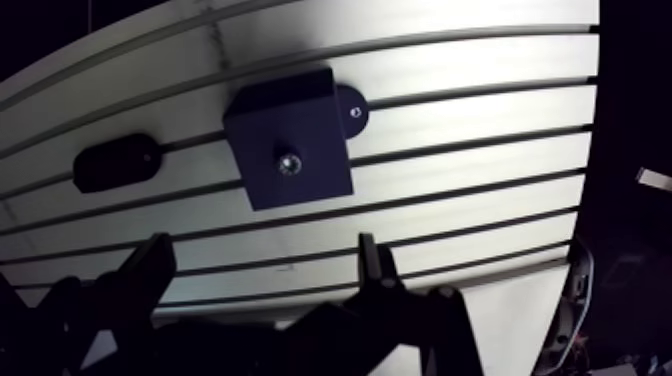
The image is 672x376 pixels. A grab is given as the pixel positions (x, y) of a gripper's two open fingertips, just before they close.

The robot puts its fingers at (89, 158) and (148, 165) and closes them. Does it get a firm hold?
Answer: No

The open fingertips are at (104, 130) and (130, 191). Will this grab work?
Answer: Yes

